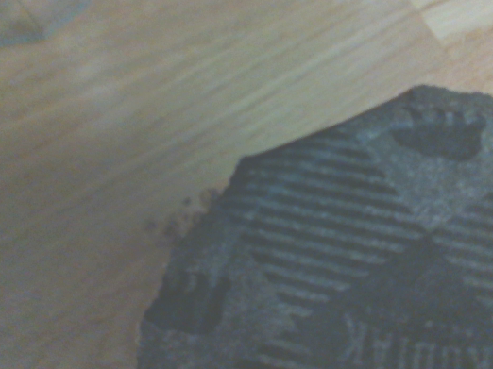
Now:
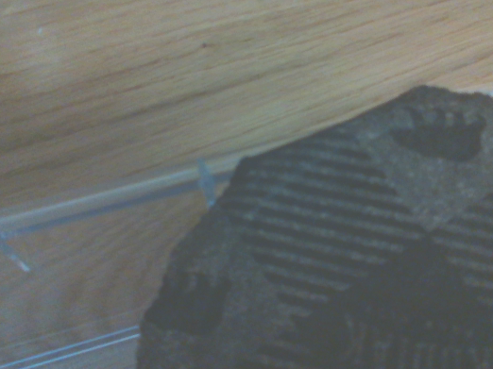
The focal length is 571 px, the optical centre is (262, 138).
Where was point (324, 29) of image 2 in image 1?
out of view
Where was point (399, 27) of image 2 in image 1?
out of view
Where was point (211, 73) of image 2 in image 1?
out of view
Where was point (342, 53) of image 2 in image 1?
out of view
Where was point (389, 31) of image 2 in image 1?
out of view
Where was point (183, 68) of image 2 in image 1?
out of view
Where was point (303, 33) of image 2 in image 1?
out of view
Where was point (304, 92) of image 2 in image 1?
out of view
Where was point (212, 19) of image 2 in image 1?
out of view
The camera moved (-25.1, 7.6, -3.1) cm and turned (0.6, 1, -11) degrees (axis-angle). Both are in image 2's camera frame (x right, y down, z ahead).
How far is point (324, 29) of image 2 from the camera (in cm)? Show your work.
Same point in image 1: out of view, so can't triangulate
Depth ≈ 21.7 cm
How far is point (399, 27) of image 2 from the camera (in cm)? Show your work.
Same point in image 1: out of view, so can't triangulate
Depth ≈ 21.9 cm
